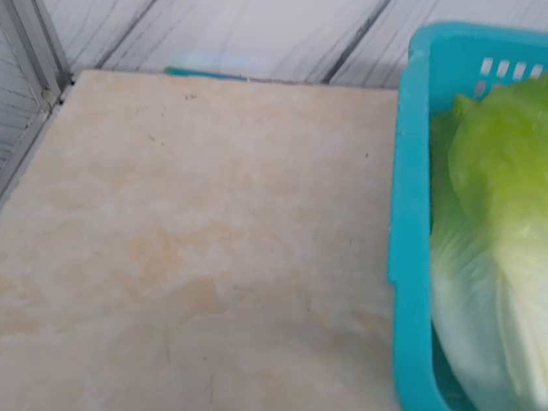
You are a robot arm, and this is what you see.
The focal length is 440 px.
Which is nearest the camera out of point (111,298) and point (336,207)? point (111,298)
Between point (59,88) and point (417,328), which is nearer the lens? point (417,328)
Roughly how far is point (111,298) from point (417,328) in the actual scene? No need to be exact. 0.18 metres
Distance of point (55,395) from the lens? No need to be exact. 0.23 metres
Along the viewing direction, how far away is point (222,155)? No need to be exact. 0.34 metres
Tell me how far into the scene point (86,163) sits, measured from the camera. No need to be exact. 0.33 metres
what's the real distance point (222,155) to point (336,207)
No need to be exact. 0.10 metres
